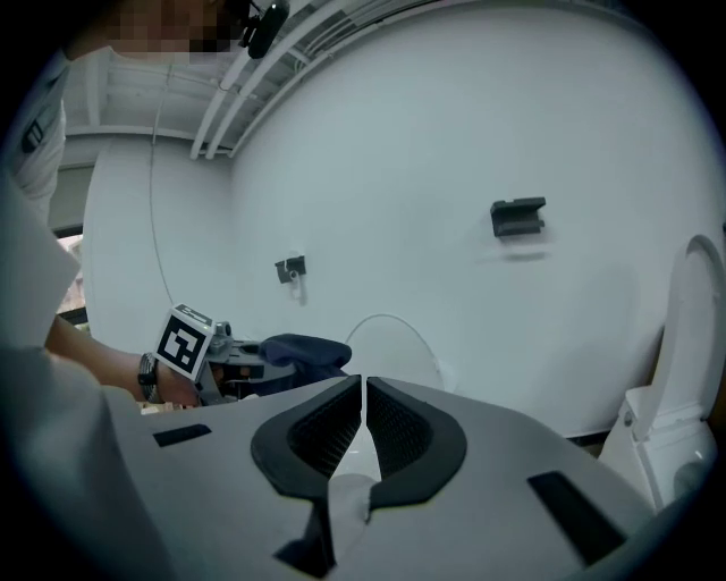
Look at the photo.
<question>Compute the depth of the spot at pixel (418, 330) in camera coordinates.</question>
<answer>around 70.2 cm</answer>
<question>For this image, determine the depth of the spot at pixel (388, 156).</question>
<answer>around 62.7 cm</answer>
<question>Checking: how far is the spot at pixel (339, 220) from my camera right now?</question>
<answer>around 81.0 cm</answer>
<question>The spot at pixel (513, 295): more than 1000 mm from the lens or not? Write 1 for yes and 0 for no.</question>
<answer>0</answer>
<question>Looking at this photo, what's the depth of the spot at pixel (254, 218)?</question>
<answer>around 122.2 cm</answer>
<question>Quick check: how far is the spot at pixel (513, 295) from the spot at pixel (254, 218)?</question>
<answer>around 173.8 cm</answer>
